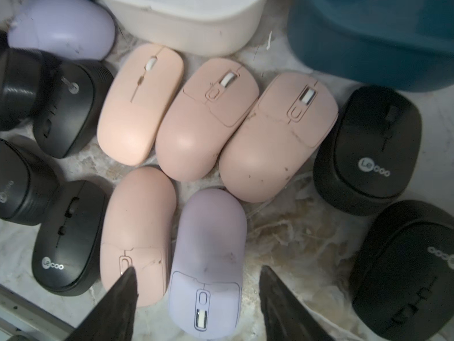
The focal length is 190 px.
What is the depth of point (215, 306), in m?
0.14
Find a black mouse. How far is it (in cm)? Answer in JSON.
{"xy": [367, 157], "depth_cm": 13.8}
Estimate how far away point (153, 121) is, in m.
0.17
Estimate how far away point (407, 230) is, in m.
0.13
